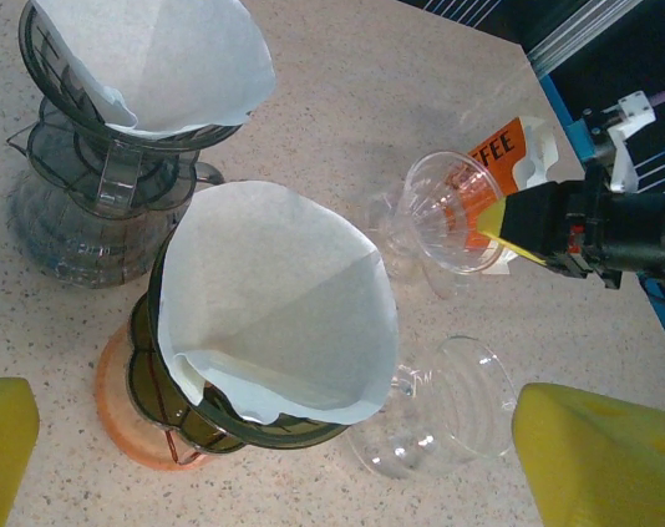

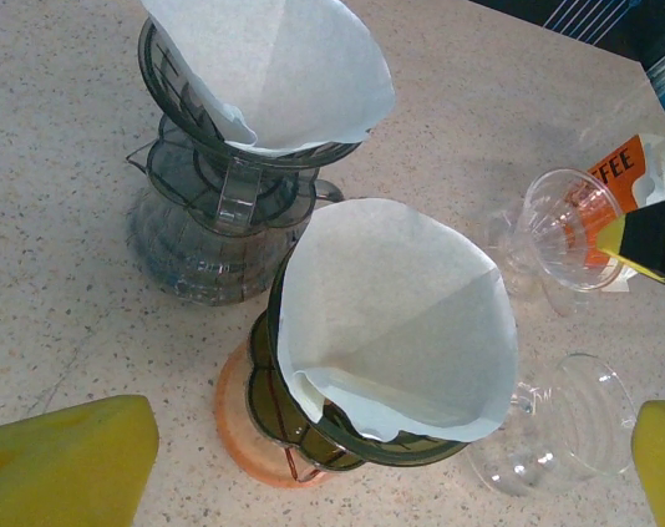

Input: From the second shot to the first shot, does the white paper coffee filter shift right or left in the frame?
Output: left
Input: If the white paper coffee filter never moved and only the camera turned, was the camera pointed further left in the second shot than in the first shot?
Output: yes
